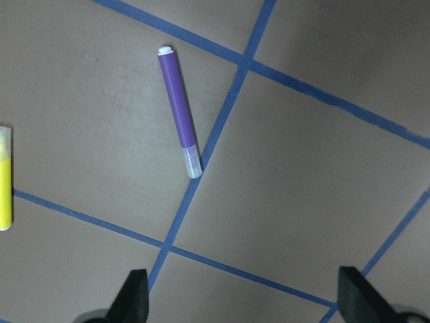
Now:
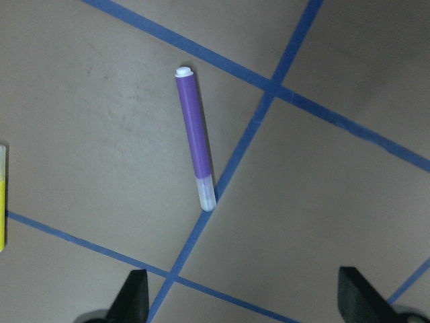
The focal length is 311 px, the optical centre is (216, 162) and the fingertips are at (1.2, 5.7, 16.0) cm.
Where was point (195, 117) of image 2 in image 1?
[178, 91]
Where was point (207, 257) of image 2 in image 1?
[197, 225]
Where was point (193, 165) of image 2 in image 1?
[179, 137]
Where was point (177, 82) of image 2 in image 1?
[159, 61]
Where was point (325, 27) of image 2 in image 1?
[286, 6]
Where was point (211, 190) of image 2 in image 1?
[197, 159]
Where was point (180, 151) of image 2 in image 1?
[166, 124]
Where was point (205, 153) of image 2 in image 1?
[188, 125]
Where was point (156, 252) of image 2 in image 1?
[150, 223]
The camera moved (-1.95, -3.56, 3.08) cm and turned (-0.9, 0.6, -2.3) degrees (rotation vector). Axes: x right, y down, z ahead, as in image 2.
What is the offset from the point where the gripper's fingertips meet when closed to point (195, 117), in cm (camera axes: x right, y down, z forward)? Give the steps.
Match in image 1: (178, 91)
Lens distortion: small
With the camera's turn undone = (178, 91) rotated by (0.9, -0.6, 2.3) degrees = (178, 84)
Shift in y = 84 - 117 = -33 px
Pixels from centre = 84 - 162 = -78 px
Depth = (focal length × move down - pixels from centre × move ahead) / shift = (311 × (-3.56) - (-78) × 3.08) / (-33) = (-1107.16 - (-240.24)) / (-33) = -866.92 / (-33) = 26.3 cm
Right of the camera = (x - centre x) × depth / focal length = (195 - 216) × 26.3 / 311 = -1.8 cm
Down from the camera = (y - centre y) × depth / focal length = (117 - 162) × 26.3 / 311 = -3.8 cm
From the fingertips = (right, down, depth) - fingertips = (-1.8, -3.8, 26.3) - (1.2, 5.7, 16.0) = (-3.0, -9.5, 10.3) cm
Between the fingers? no
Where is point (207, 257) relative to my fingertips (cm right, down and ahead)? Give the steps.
Match in image 1: (197, 225)
Lens distortion: small
With the camera's turn undone = (197, 225) rotated by (0.9, -0.6, 2.3) degrees = (191, 219)
Shift in y = 219 - 257 = -38 px
Pixels from centre = 219 - 162 = 57 px
Depth = (focal length × move down - pixels from centre × move ahead) / shift = (311 × (-3.56) - 57 × 3.08) / (-38) = (-1107.16 - 175.56) / (-38) = -1282.72 / (-38) = 33.8 cm
Right of the camera = (x - centre x) × depth / focal length = (207 - 216) × 33.8 / 311 = -1.0 cm
Down from the camera = (y - centre y) × depth / focal length = (257 - 162) × 33.8 / 311 = 10.3 cm
From the fingertips = (right, down, depth) - fingertips = (-1.0, 10.3, 33.8) - (1.2, 5.7, 16.0) = (-2.2, 4.6, 17.8) cm
Between the fingers? no
